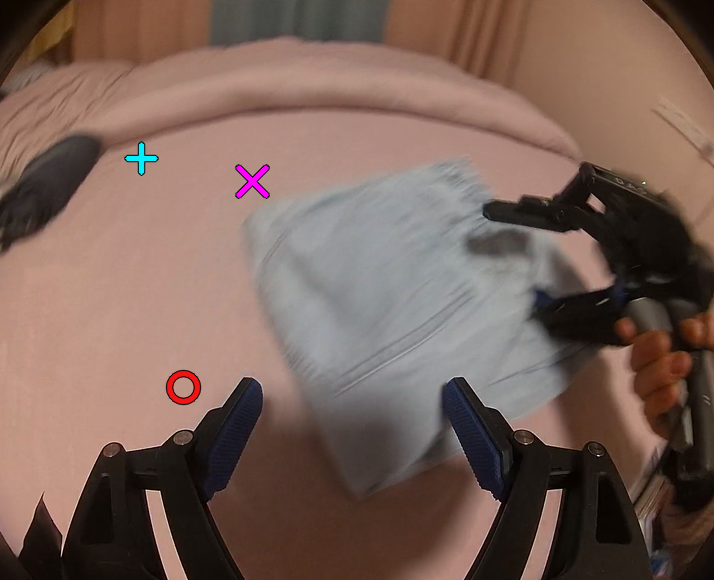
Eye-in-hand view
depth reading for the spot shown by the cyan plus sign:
30.3cm.
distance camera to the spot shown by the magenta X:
26.8cm.
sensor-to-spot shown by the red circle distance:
13.5cm.
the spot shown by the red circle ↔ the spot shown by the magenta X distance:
21.8cm.
